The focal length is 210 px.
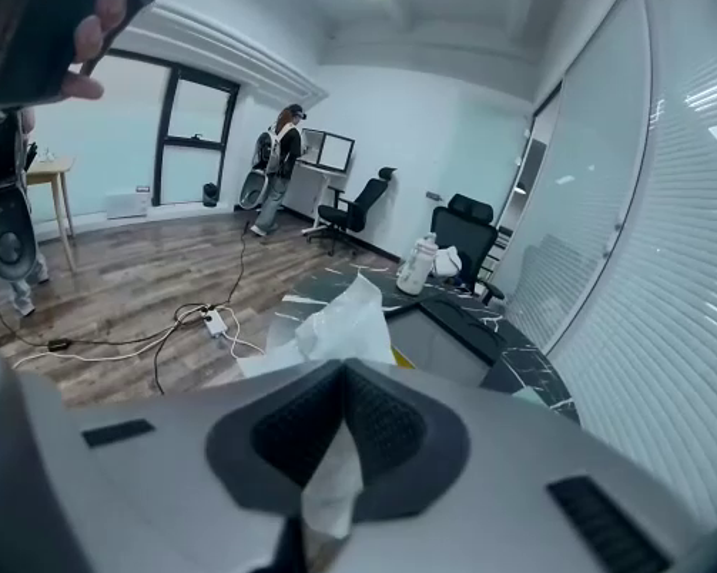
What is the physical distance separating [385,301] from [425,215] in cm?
225.5

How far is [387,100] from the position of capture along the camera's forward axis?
214.1 centimetres

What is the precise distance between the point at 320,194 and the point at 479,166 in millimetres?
2064

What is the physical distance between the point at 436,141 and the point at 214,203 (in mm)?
3010

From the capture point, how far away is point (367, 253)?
9.667 ft

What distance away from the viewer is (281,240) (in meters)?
2.461

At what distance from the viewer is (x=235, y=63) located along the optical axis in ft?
4.724

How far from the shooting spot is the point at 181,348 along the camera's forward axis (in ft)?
2.997

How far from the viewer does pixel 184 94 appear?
1395mm

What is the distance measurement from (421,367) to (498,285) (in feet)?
4.612

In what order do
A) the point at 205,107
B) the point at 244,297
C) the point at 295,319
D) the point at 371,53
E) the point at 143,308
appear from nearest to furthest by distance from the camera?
1. the point at 295,319
2. the point at 143,308
3. the point at 244,297
4. the point at 205,107
5. the point at 371,53

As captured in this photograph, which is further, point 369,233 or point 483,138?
point 369,233

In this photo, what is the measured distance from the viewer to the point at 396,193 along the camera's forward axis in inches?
100.57

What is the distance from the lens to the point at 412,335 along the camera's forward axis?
39.2 centimetres

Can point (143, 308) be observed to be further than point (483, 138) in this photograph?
No

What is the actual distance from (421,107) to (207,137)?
9.124 ft

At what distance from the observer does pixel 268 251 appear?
2134 mm

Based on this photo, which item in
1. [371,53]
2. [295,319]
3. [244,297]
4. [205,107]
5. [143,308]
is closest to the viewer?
[295,319]

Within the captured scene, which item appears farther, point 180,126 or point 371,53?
point 371,53

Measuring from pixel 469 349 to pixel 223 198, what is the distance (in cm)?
335.7

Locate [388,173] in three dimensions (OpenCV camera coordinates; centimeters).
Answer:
(39.1, -138.7, 241.2)

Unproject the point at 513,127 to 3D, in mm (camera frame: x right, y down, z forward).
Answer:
(1787, -1675, 1716)

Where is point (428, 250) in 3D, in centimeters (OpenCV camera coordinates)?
(20.2, -10.1, 59.9)
